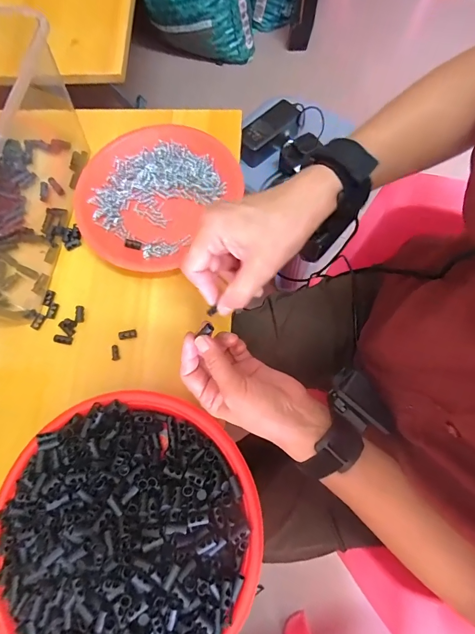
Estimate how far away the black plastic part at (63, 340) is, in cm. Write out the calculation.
Edge pixels: (53, 338), (73, 341)
Real size ≈ 2.2 cm
Apparent size = sqrt((73 - 53)^2 + (341 - 338)^2) = 20 px
Focal length ≈ 330 px
Depth = focal length * real size / apparent size = 330 * 2.2 / 20 = 36.3 cm
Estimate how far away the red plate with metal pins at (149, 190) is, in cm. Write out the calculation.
Edge pixels: (74, 195), (243, 195)
Real size ≈ 20.5 cm
Apparent size = 243 - 74 = 169 px
Depth = focal length * real size / apparent size = 330 * 20.5 / 169 = 40.0 cm
